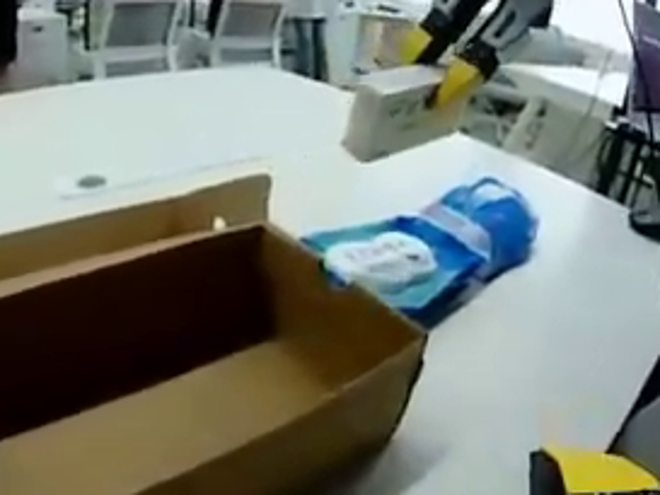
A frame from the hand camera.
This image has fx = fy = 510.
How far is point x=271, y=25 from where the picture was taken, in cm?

319 centimeters

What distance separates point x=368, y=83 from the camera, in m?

0.35 meters

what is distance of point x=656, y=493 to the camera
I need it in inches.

3 inches

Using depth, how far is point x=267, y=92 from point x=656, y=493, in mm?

1083 millimeters

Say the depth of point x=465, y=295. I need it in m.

0.48 meters

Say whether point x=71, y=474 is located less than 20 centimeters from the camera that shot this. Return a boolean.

false

